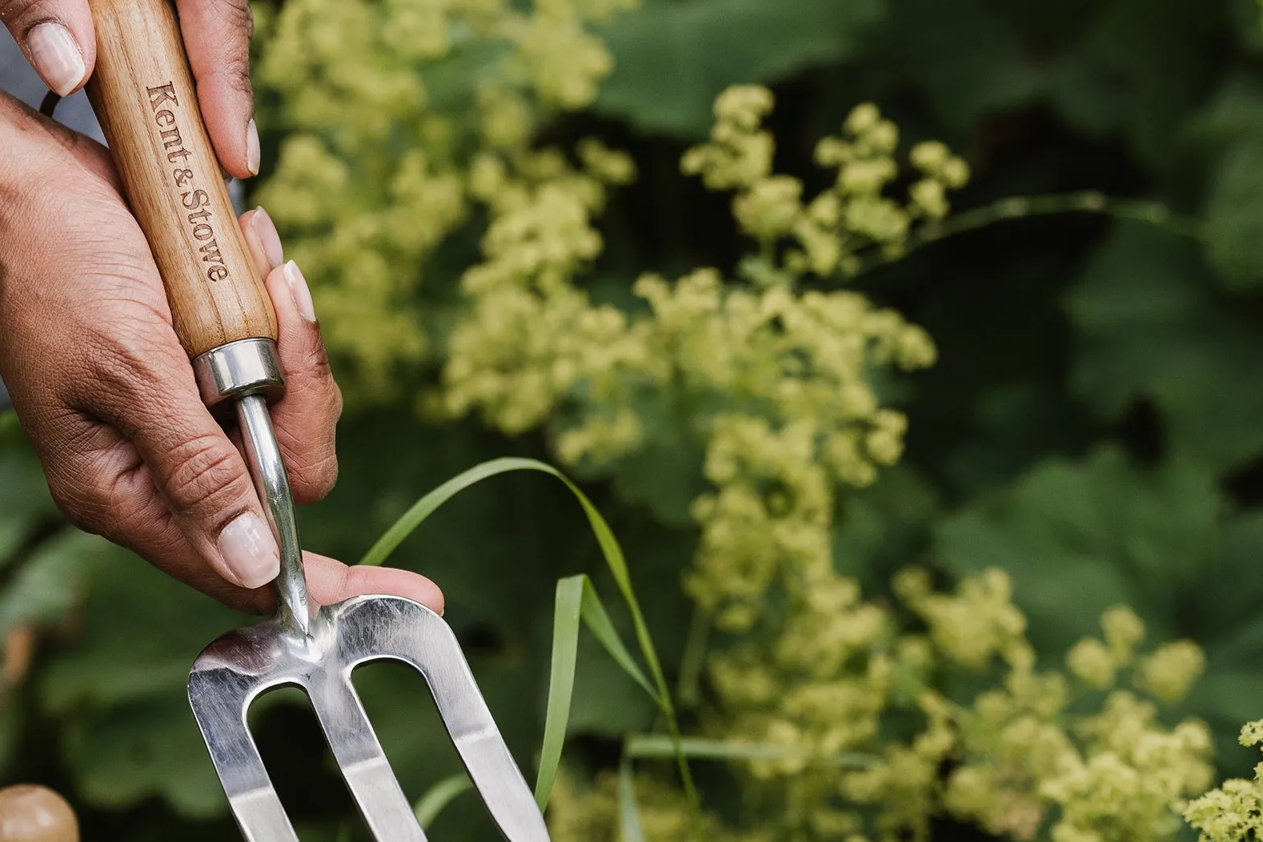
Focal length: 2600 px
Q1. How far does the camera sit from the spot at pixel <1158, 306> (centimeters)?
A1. roughly 109.4 centimeters

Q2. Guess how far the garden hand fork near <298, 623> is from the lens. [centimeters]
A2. roughly 69.0 centimeters

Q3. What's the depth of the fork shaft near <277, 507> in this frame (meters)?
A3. roughly 0.680 meters

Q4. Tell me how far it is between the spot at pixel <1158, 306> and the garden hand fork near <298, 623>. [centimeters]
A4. roughly 53.7 centimeters

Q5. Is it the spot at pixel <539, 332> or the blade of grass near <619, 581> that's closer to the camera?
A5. the blade of grass near <619, 581>

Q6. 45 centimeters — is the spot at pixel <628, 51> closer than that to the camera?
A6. nope

